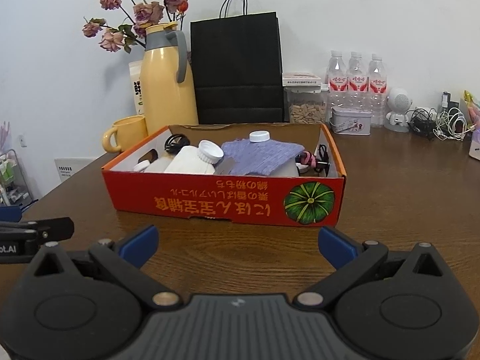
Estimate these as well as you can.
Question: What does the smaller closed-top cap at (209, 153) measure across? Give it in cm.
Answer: About 3.9 cm.

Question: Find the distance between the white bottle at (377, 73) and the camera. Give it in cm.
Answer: 59.8 cm, roughly.

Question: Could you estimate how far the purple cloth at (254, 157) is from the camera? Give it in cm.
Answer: The camera is 30.9 cm from the purple cloth at (254, 157).

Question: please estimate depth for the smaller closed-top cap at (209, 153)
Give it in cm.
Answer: Approximately 36.8 cm.

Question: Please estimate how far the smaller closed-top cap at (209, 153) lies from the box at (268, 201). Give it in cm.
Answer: Straight line: 13.2 cm.

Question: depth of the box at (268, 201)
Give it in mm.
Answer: Around 280 mm.

